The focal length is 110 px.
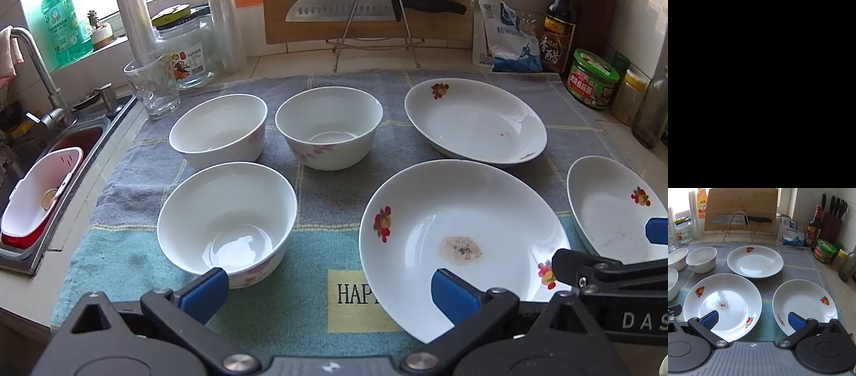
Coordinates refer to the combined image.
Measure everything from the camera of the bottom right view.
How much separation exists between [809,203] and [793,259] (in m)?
0.345

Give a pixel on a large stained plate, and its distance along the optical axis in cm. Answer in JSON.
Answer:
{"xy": [722, 303], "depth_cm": 23.6}

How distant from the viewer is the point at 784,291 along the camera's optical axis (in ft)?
0.890

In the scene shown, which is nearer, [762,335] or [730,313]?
[762,335]

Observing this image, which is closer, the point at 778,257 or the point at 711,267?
the point at 711,267

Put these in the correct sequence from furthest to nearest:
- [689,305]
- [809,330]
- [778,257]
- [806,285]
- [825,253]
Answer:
1. [825,253]
2. [778,257]
3. [806,285]
4. [689,305]
5. [809,330]

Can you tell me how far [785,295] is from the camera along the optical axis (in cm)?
27.6

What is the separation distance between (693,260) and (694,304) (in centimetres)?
17.4

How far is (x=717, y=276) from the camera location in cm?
25.8

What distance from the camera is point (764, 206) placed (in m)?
0.409

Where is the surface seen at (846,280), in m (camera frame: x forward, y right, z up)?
(0.367, 0.372, 0.009)

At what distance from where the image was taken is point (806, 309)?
0.256 metres

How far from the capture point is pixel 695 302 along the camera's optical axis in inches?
8.55

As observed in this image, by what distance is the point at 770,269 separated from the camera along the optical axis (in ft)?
1.119

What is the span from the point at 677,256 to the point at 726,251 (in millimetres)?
211

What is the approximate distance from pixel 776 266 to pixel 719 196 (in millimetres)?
442

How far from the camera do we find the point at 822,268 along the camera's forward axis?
0.411 m

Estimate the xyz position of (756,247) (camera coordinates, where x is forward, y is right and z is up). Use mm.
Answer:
(391, -19, 130)
